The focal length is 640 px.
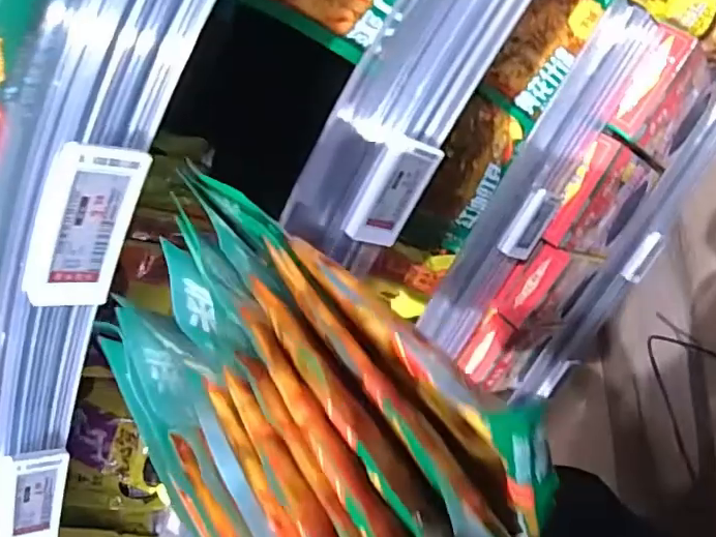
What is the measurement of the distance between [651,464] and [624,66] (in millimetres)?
555

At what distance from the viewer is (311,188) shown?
395 mm

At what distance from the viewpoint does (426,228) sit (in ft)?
1.832

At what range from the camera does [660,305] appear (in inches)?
31.02

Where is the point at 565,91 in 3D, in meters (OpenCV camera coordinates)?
(0.169, -0.157, 0.509)

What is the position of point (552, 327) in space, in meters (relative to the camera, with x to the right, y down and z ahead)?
(0.220, 0.064, 0.697)

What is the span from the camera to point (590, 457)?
32.93 inches

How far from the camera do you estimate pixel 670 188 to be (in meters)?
0.686

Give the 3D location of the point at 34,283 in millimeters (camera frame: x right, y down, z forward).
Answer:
(-132, 0, 237)

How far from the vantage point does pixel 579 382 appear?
33.64 inches

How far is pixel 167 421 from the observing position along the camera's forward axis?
232 millimetres

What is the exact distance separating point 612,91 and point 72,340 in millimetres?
479

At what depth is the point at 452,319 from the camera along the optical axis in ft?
1.989

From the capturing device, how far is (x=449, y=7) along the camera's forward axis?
1.140ft
